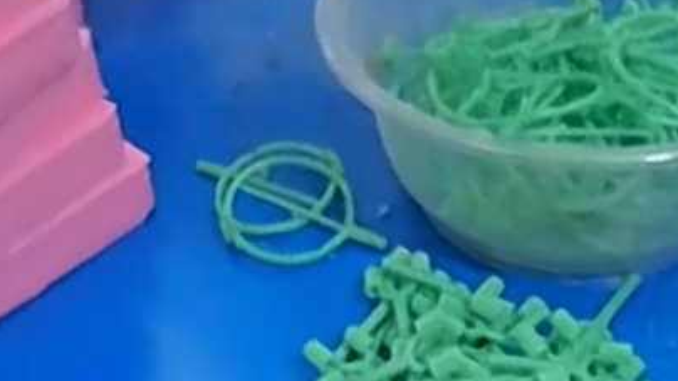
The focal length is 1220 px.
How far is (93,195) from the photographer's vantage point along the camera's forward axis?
33.4 cm

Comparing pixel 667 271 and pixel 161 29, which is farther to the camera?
pixel 161 29

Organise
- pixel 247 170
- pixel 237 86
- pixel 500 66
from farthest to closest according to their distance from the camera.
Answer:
pixel 237 86 > pixel 247 170 > pixel 500 66

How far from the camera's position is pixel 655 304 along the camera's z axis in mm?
311

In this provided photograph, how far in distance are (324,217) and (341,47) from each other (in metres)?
0.049

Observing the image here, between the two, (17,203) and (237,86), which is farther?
(237,86)

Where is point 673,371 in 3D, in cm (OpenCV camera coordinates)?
(8.1, 4.4, 29.4)

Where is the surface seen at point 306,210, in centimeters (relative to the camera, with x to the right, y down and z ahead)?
(-0.9, 0.6, 34.2)

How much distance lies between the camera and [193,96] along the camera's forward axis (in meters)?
0.397

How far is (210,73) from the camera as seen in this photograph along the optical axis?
0.407 meters

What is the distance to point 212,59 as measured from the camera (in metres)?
0.414

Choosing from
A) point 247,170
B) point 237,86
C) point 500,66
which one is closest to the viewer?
point 500,66

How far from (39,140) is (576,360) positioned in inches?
5.68

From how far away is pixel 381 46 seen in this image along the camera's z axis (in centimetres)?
34.0

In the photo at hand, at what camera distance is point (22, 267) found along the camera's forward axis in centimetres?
32.2

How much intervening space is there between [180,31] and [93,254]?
11.8cm

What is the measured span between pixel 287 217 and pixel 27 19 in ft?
0.296

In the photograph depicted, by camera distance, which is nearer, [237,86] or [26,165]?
[26,165]

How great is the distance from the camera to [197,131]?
1.252ft

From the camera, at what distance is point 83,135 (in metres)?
0.324

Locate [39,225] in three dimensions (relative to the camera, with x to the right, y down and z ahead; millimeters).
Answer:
(-79, 9, 323)

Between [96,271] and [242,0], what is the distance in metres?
0.141
